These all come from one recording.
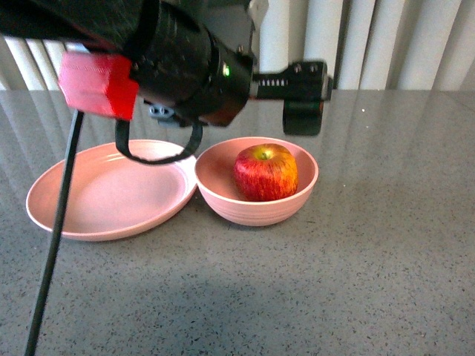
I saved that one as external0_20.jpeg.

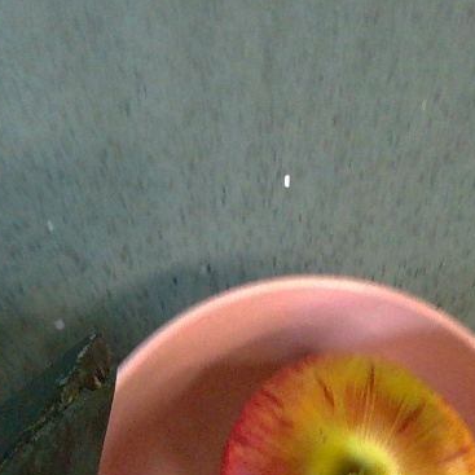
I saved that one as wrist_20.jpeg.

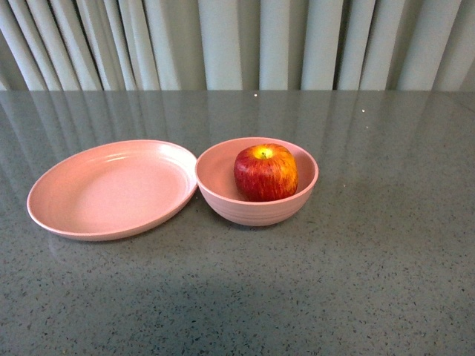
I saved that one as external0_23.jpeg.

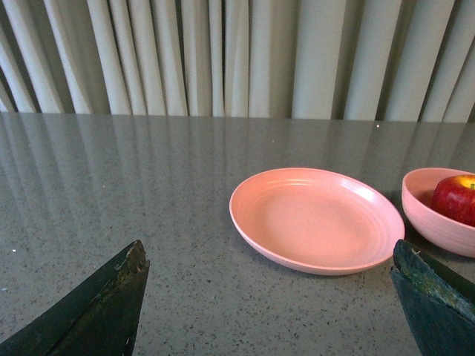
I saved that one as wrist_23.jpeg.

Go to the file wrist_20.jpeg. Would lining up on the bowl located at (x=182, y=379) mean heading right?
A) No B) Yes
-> A) No
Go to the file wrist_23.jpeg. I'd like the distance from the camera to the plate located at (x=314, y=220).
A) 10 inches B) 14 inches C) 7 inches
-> B) 14 inches
